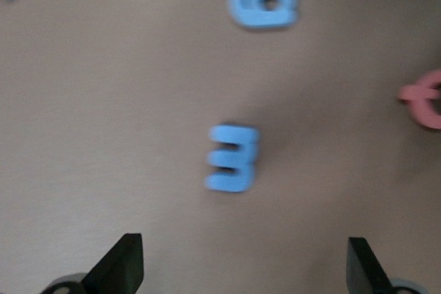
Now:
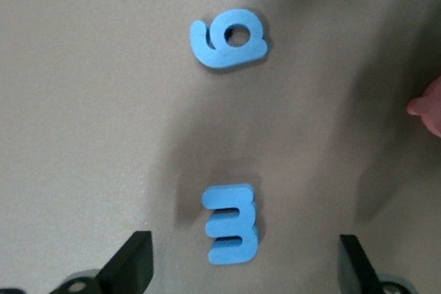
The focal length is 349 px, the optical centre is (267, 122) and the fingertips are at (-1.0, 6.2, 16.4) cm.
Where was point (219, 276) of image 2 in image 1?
[211, 201]
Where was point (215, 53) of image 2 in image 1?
[248, 13]
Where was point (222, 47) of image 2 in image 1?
[255, 9]
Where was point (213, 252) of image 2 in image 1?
[210, 178]
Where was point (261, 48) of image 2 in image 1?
[289, 16]
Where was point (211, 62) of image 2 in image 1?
[242, 20]
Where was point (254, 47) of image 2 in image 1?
[283, 14]
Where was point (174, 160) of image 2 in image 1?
[195, 97]
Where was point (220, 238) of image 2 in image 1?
[218, 167]
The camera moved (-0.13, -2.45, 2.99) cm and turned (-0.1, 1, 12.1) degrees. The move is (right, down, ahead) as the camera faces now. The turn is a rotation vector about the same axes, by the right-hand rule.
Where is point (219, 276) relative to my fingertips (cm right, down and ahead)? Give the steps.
In image 1: (211, 201)
Lens distortion: small
With the camera's turn undone = (211, 201) rotated by (0.1, -1, -12.1) degrees = (223, 211)
Disparity in y = 211 - 276 = -65 px
Pixels from centre = 211 - 122 = 89 px
Depth = (focal length * move down - pixels from centre * move ahead) / disparity = (349 * (-2.45) - 89 * 2.99) / (-65) = (-855.05 - 266.11) / (-65) = -1121.16 / (-65) = 17.2 cm
Right of the camera = (x - centre x) * depth / focal length = (219 - 267) * 17.2 / 349 = -2.4 cm
Down from the camera = (y - centre y) * depth / focal length = (276 - 122) * 17.2 / 349 = 7.6 cm
Offset = (right, down, depth) - fingertips = (-2.4, 7.6, 17.2) - (-1.0, 6.2, 16.4) = (-1.4, 1.4, 0.8) cm
Between the fingers? maybe
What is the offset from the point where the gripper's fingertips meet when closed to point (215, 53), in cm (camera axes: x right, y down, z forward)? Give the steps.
In image 1: (248, 13)
Lens distortion: small
With the camera's turn undone = (248, 13) rotated by (0.1, -1, -12.1) degrees = (219, 19)
Disparity in y = 19 - 53 = -34 px
Pixels from centre = 19 - 122 = -103 px
Depth = (focal length * move down - pixels from centre * move ahead) / disparity = (349 * (-2.45) - (-103) * 2.99) / (-34) = (-855.05 - (-307.97)) / (-34) = -547.08 / (-34) = 16.1 cm
Right of the camera = (x - centre x) * depth / focal length = (215 - 267) * 16.1 / 349 = -2.4 cm
Down from the camera = (y - centre y) * depth / focal length = (53 - 122) * 16.1 / 349 = -3.2 cm
Offset = (right, down, depth) - fingertips = (-2.4, -3.2, 16.1) - (-1.0, 6.2, 16.4) = (-1.4, -9.4, -0.3) cm
Between the fingers? no
